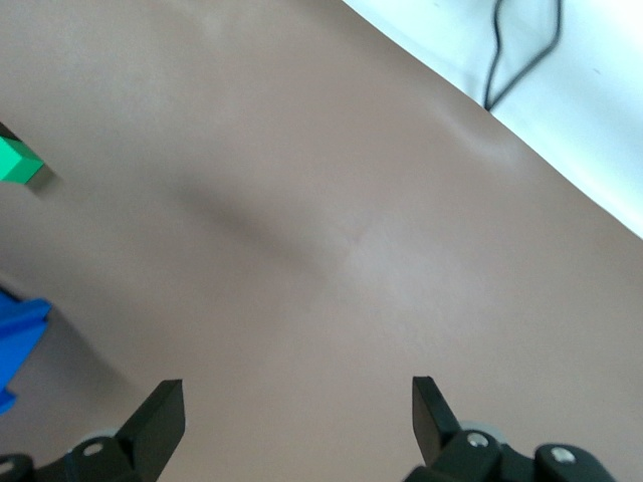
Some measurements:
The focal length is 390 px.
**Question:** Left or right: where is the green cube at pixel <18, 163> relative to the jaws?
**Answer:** left

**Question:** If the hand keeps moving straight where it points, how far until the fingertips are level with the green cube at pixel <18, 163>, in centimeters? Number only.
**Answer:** 28.0

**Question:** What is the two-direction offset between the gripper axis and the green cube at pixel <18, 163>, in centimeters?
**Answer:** left: 32.4; up: 11.6

